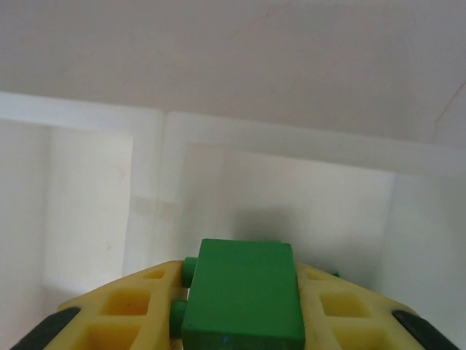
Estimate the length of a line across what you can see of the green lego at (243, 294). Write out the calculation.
True size: about 2.8 cm
Opposite edges: (189, 294), (298, 294)
Size in the image = 298 - 189 = 109 px
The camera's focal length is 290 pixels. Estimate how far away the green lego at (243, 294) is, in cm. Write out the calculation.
Distance from the camera = focal length * true size / size in the image = 290 * 2.8 / 109 = 7.4 cm
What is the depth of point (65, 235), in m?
0.20
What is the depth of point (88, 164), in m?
0.19
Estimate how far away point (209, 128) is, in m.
0.10
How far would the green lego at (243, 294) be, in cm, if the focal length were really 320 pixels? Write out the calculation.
Distance from the camera = focal length * true size / size in the image = 320 * 2.8 / 109 = 8.2 cm
